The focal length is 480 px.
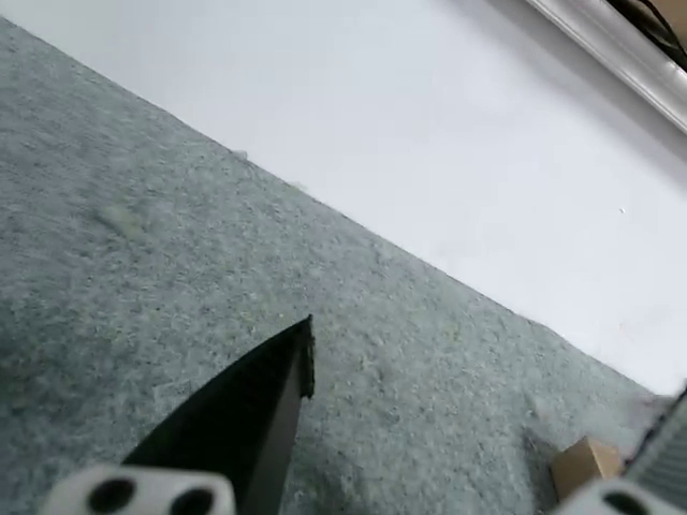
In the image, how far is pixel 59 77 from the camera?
372 millimetres

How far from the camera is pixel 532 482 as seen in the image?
33.2 cm

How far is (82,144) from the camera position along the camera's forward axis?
1.080ft

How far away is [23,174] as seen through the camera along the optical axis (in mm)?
281

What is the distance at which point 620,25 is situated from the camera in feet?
1.123

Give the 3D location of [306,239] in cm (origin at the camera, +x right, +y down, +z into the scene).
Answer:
(-3.0, -1.6, 39.7)

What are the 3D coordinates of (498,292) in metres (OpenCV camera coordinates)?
(0.169, 0.036, 0.526)

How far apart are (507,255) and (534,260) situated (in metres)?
0.029

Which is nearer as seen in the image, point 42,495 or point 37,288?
point 42,495

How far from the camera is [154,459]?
82mm

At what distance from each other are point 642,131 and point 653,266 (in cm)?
15.8

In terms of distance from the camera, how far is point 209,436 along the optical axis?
0.088 meters

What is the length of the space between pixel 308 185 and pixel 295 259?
0.115 metres

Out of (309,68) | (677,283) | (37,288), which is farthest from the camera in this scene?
(677,283)

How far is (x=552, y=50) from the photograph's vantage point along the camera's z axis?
1.261 ft

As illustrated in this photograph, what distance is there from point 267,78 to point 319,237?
13.9 cm

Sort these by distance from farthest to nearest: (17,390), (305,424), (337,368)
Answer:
(337,368), (305,424), (17,390)

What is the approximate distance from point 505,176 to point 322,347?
0.250 m

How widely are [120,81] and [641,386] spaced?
0.632 metres

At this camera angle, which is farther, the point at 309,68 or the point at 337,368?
the point at 309,68

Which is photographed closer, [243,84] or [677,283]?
[243,84]

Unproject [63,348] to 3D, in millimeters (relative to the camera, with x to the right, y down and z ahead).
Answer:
(-125, 40, 219)

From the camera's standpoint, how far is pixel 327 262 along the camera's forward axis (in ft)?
1.280
